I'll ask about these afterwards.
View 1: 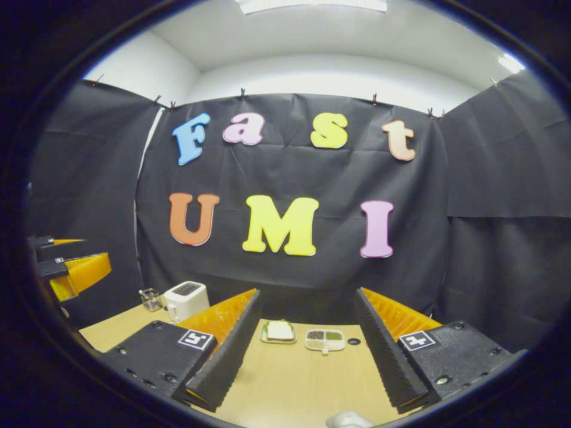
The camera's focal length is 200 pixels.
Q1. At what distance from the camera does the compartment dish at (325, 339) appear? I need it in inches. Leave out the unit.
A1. 23.6

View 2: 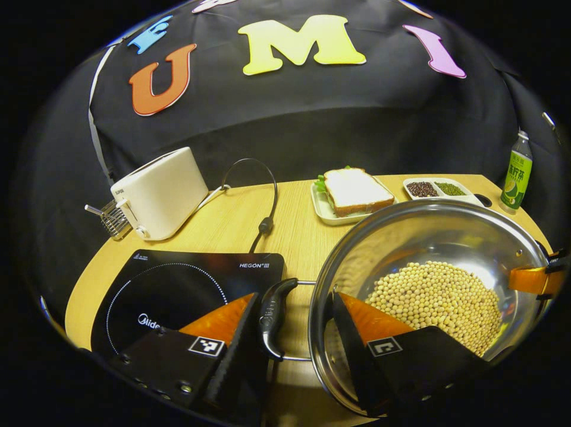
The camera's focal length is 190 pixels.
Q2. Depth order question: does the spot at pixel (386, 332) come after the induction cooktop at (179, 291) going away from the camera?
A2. Nope.

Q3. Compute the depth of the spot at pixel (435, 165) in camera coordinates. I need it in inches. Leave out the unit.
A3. 17.5

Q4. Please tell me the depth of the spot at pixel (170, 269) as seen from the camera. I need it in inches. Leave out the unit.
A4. 7.8

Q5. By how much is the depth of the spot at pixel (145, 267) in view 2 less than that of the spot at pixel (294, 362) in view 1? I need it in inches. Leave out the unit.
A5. 10.6

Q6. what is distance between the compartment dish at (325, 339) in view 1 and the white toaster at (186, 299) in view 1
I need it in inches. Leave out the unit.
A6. 23.1

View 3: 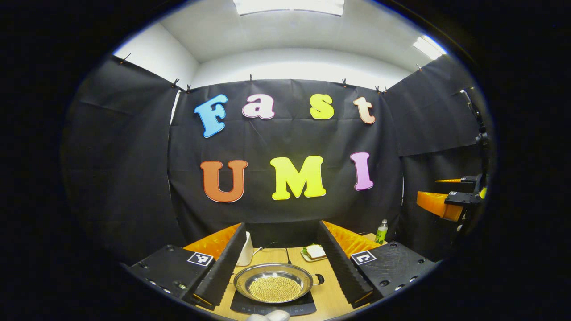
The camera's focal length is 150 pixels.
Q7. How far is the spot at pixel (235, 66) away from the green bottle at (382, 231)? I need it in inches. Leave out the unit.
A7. 72.1

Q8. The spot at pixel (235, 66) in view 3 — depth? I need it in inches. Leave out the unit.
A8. 39.6

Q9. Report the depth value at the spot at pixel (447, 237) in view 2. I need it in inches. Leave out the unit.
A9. 6.6

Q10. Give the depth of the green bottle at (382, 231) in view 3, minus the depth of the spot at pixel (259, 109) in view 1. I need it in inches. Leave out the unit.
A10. -18.8

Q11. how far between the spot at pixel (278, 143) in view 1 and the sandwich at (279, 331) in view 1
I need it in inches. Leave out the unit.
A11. 40.4

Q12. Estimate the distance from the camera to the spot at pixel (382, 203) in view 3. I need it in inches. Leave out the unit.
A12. 32.6

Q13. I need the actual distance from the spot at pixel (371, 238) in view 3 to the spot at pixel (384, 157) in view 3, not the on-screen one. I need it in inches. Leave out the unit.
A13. 27.2

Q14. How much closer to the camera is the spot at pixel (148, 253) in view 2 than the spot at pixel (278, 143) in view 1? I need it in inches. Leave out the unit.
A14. 29.5

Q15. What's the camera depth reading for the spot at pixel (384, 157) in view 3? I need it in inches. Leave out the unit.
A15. 35.4

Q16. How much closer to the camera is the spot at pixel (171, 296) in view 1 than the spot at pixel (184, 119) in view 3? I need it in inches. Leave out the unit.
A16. 9.1

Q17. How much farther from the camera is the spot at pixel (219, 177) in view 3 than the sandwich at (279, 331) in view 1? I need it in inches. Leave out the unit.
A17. 7.4

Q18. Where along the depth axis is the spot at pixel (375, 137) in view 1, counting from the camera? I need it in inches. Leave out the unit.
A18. 35.0

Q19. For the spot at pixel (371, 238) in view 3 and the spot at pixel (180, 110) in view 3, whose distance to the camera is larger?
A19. spot at pixel (180, 110) in view 3

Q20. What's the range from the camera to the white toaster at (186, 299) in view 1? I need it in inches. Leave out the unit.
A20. 24.5

